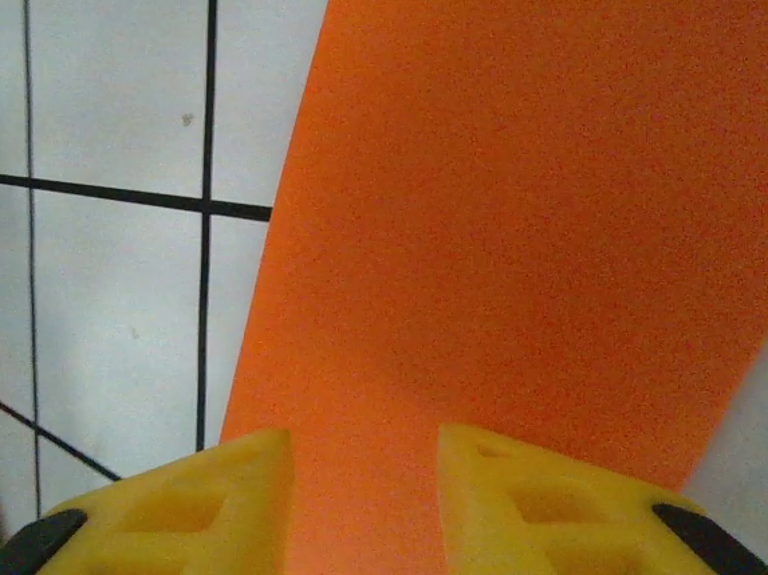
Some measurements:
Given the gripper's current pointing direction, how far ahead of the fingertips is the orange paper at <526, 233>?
about 21 mm
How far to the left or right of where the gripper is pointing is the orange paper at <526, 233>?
30 mm to the right
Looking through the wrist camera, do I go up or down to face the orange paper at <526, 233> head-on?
up
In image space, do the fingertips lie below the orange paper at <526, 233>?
yes
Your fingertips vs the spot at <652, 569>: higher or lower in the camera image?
higher
